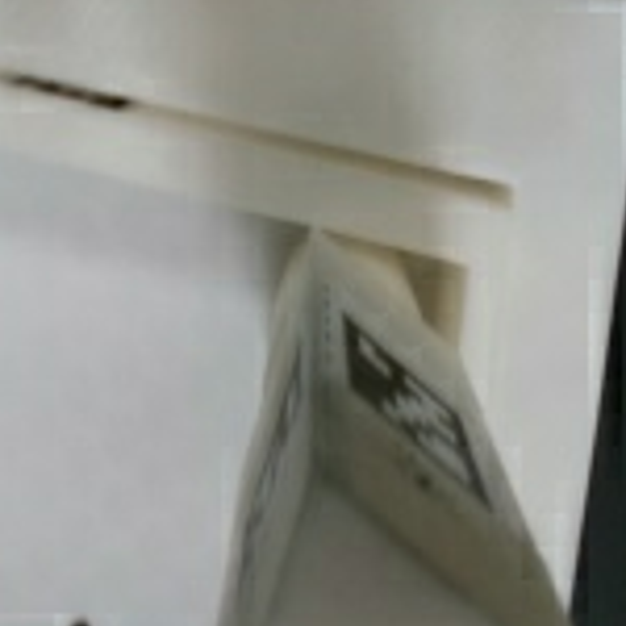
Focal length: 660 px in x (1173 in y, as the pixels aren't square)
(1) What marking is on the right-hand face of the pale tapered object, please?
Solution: A dark rectangle with light markings
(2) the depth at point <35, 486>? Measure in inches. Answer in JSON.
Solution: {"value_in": 6.0}
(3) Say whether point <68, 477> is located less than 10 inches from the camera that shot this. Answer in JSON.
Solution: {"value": true}
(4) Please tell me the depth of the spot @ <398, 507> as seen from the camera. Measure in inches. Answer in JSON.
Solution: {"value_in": 2.5}
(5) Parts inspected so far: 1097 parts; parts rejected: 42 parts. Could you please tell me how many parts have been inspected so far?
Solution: 1097 parts
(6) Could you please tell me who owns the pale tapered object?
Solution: I can't tell from the photo who owns it.
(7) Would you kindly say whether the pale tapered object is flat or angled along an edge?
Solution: Angled along an edge
